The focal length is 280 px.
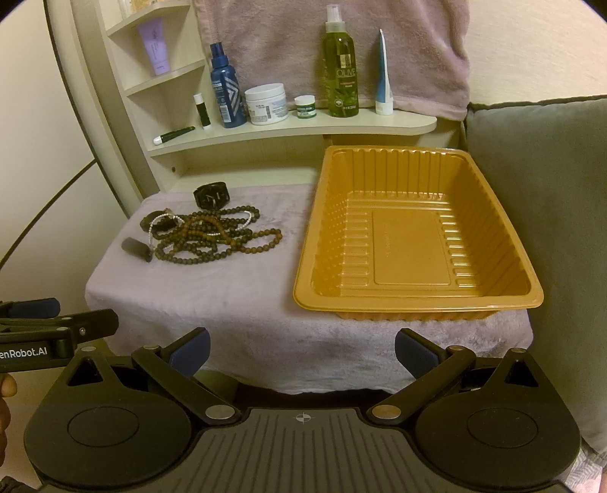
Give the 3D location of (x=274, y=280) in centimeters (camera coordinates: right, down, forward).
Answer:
(-3.1, 2.1, 30.7)

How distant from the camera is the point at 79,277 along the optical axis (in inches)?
19.65

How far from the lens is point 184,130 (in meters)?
0.450

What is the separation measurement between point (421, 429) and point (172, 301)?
12.30 inches

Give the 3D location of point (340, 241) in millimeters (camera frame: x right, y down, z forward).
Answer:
(41, -21, 320)

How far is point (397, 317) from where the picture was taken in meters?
0.244

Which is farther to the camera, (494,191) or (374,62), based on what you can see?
(374,62)

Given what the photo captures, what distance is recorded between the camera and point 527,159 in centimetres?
22.8

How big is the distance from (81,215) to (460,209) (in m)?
0.723

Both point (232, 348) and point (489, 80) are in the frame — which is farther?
point (489, 80)

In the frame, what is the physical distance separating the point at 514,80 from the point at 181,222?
617mm

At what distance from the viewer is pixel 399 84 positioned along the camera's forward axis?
35.7 cm

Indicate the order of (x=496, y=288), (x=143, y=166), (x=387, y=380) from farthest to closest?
(x=143, y=166) > (x=387, y=380) > (x=496, y=288)

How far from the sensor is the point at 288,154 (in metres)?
0.502

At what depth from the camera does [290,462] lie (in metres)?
0.041

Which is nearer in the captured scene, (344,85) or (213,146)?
(344,85)

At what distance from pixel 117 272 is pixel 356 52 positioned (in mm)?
479

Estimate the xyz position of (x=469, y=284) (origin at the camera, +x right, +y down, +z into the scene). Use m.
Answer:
(0.176, 0.025, 0.267)

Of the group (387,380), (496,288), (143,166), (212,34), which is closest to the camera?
(496,288)

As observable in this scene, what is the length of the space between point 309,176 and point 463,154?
0.814ft

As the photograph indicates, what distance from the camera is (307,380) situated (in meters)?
0.309

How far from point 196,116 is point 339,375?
1.638 ft

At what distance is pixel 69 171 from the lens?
43.7 centimetres
